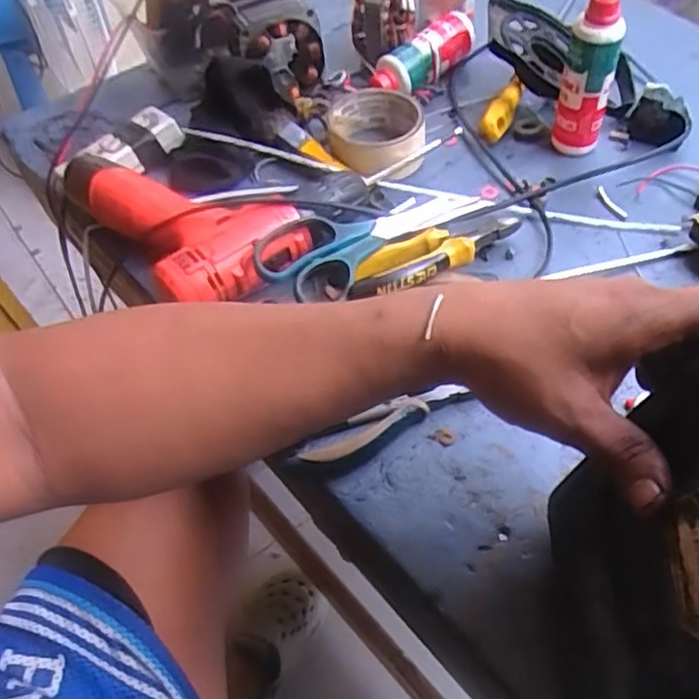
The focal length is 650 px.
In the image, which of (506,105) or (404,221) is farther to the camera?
(506,105)

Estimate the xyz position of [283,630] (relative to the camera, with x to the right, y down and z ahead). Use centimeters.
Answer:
(-9.6, 41.3, 92.0)

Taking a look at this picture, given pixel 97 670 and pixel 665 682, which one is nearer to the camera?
pixel 665 682

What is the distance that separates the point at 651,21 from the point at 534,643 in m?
0.705

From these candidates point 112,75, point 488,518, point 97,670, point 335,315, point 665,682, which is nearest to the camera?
point 665,682

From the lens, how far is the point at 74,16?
1658mm

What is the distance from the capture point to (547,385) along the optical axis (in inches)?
10.61

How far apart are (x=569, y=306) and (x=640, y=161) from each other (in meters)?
0.362

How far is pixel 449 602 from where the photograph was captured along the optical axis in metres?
0.364

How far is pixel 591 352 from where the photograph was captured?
266mm

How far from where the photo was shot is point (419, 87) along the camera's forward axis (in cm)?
66.6

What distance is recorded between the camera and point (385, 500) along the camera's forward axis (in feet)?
1.358

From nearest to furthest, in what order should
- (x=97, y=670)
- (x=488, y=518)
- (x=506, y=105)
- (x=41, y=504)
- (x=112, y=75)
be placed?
(x=41, y=504) → (x=488, y=518) → (x=97, y=670) → (x=506, y=105) → (x=112, y=75)

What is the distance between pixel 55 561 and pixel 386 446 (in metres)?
0.289

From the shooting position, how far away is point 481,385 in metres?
0.295

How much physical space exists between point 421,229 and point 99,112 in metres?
0.393

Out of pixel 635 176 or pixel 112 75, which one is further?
pixel 112 75

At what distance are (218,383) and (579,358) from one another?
169 mm

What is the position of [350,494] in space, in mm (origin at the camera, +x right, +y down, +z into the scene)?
(1, 96, 418)

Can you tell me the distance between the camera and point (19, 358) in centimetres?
34.2

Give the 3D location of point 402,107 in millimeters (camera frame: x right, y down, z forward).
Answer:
(54, -223, 645)

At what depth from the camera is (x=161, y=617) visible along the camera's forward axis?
546 mm

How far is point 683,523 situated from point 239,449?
8.53 inches
